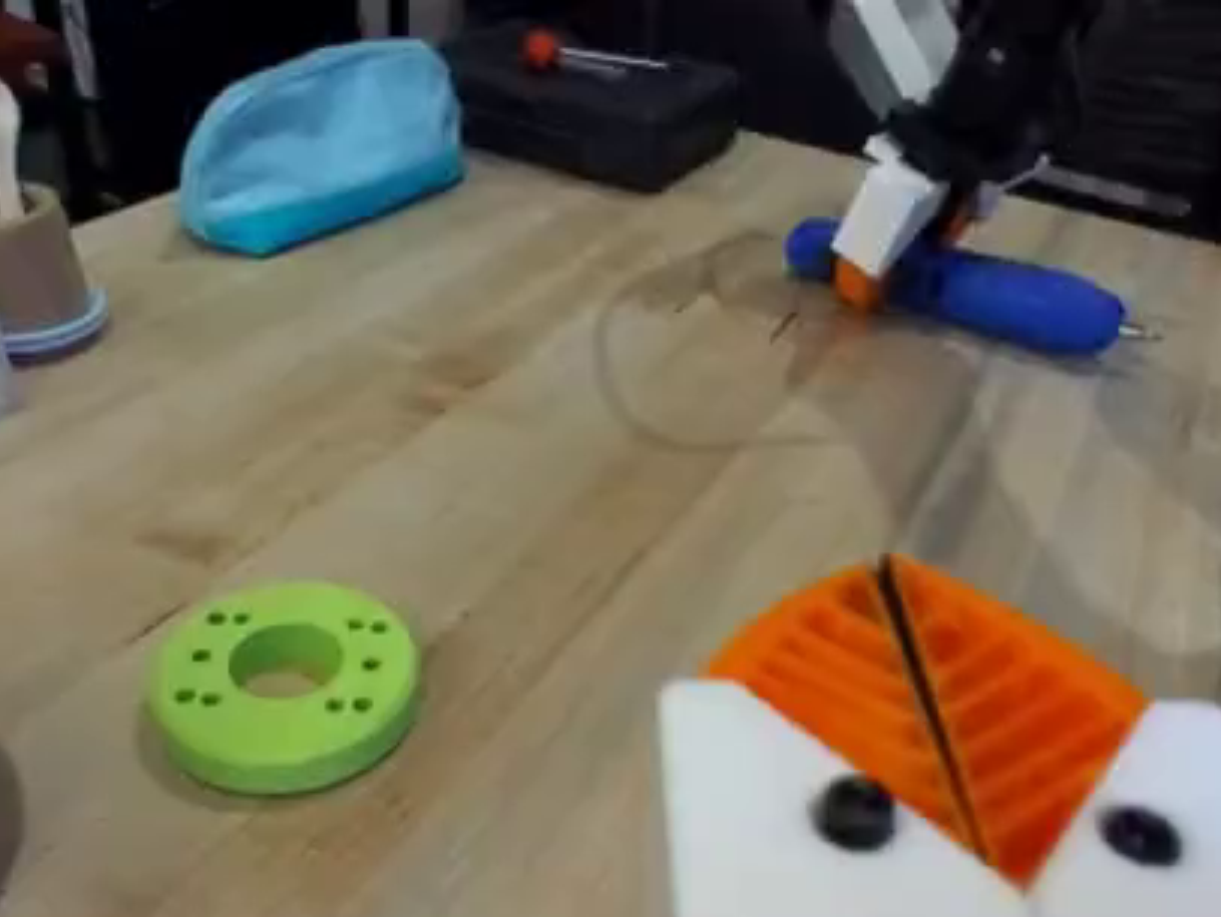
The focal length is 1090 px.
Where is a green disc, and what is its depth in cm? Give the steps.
Pixel: (257, 738)
Endpoints: (151, 688), (416, 688)
Size in pixels = 416 - 151 = 265 px
True size ≈ 8.5 cm
Distance = focal length × true size / size in pixels = 1090 × 8.5 / 265 = 35.0 cm
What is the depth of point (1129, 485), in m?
0.543
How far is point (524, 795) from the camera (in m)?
0.359
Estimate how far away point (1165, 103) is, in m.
1.476
